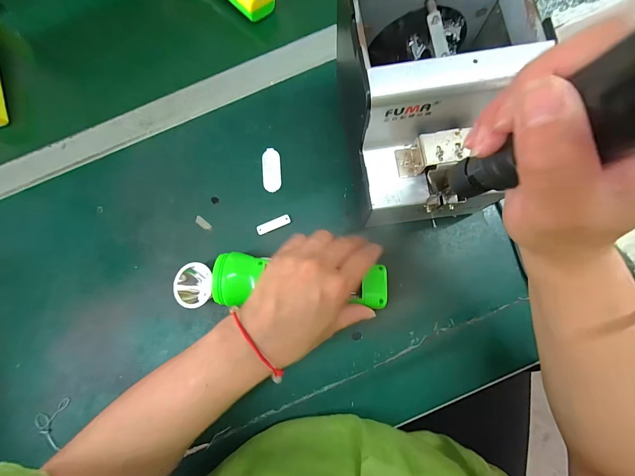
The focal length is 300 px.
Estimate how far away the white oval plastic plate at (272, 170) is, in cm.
33.9
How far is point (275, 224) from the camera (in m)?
0.322
